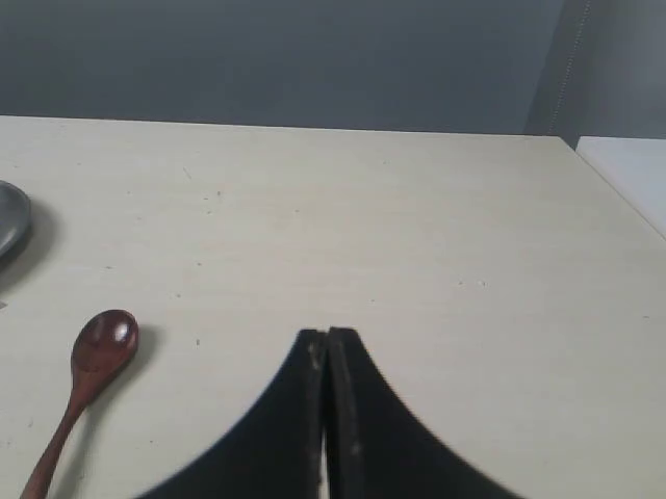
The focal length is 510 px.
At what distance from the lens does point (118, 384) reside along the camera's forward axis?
323 millimetres

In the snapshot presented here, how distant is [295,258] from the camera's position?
44.0 cm

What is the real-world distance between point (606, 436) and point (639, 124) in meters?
0.851

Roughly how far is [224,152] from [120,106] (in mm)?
405

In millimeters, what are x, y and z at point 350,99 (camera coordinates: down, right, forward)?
(-232, 33, 923)

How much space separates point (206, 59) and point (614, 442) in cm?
78.3

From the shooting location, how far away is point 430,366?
355 mm

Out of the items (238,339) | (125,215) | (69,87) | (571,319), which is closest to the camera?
(238,339)

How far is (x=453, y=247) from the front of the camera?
0.475 m

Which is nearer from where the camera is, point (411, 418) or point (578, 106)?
point (411, 418)

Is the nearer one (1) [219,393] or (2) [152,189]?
(1) [219,393]

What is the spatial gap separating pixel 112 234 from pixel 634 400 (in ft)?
1.381

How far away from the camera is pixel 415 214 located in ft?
1.692

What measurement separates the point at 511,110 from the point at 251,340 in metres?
0.776

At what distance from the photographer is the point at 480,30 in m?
0.872

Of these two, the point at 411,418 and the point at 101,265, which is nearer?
the point at 411,418

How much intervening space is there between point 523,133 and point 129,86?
72.1cm

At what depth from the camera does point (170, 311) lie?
0.377 meters

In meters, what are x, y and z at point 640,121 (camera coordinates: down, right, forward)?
(-0.204, 0.587, 0.985)

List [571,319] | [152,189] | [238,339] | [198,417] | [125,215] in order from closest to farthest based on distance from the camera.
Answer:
[198,417] → [238,339] → [571,319] → [125,215] → [152,189]

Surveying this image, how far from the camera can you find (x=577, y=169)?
627 mm

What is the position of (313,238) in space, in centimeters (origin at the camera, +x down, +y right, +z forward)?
(0.9, -1.6, 46.7)

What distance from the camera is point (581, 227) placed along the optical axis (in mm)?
520
